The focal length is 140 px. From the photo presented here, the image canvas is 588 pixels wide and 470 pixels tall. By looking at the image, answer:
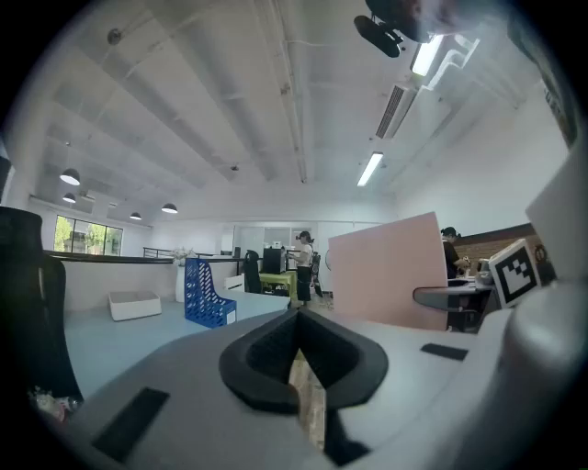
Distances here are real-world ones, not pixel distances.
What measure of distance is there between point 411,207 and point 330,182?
7.851 ft

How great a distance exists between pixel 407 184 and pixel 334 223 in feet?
7.634

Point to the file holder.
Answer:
(204, 294)

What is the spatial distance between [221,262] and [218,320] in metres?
1.004

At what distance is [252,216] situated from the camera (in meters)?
4.208

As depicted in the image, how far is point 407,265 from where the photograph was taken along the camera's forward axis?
0.653 feet

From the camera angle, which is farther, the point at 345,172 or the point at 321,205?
the point at 321,205

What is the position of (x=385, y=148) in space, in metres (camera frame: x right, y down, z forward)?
(1.869, -1.862, 2.321)

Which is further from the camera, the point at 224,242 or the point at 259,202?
the point at 224,242

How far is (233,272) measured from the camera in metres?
1.643

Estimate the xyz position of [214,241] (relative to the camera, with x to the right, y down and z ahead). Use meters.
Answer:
(-2.803, 0.173, 4.381)

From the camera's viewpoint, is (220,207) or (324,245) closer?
(324,245)

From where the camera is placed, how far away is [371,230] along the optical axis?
24.6 centimetres

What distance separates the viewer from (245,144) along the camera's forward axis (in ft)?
8.859

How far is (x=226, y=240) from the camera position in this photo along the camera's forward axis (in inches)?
203.08

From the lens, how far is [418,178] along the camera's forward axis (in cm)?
257.2

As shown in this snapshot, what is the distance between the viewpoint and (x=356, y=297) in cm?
26.0

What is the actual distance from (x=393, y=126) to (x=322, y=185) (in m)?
2.760
